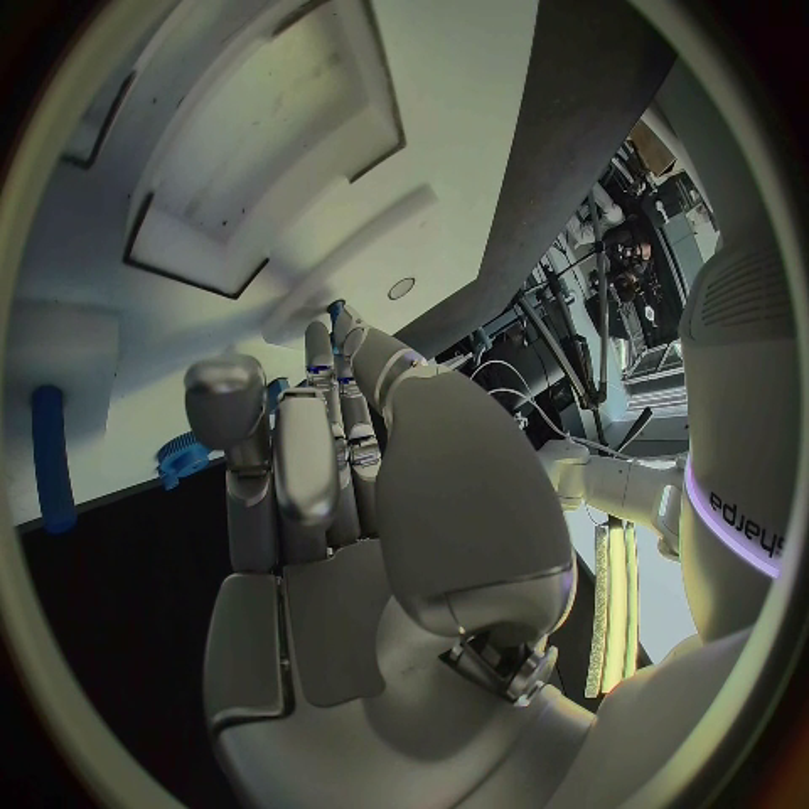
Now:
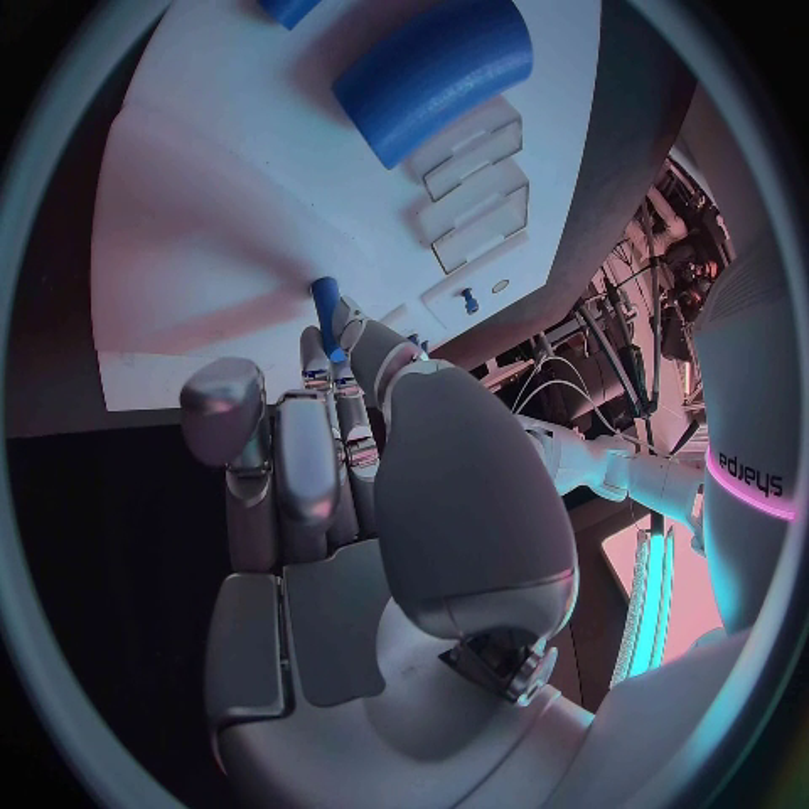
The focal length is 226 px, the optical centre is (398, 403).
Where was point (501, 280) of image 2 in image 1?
[401, 279]
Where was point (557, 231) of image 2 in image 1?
[491, 197]
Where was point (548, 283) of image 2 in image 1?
[480, 278]
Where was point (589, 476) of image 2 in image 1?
hidden
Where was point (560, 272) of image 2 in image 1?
[497, 261]
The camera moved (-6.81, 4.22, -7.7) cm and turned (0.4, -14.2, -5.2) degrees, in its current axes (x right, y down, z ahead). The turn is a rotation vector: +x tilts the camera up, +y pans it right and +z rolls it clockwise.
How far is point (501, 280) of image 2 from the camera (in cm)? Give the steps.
In image 1: (401, 279)
Lens distortion: too large to triangulate
Depth ≈ 23.2 cm
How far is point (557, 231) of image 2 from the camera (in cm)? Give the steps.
In image 1: (491, 197)
Lens distortion: too large to triangulate
Depth ≈ 18.1 cm
